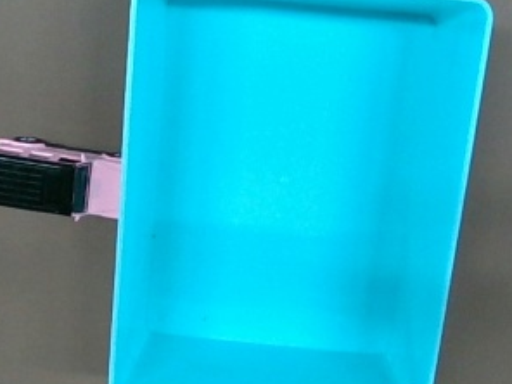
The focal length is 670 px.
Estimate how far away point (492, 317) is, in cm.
58.2
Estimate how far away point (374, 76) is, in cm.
54.6
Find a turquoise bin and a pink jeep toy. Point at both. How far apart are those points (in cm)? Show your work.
Turquoise bin: at (291, 194), depth ≈ 56.5 cm
Pink jeep toy: at (40, 179), depth ≈ 52.1 cm
Difference across the image ≈ 19.9 cm
Depth difference = 56.5 − 52.1 = 4.4 cm
Distance = √(difference across the image² + depth difference²) = √(19.9² + 4.4²) = 20.4 cm
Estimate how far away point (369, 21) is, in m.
0.539
